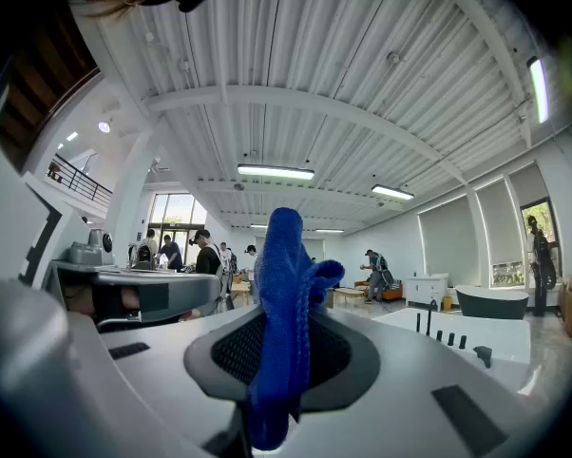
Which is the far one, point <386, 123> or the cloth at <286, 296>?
point <386, 123>
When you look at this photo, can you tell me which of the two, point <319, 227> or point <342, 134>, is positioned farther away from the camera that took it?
point <319, 227>
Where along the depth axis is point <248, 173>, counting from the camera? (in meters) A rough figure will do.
2.1
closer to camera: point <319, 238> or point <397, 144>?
point <397, 144>
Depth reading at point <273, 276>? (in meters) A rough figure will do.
0.1
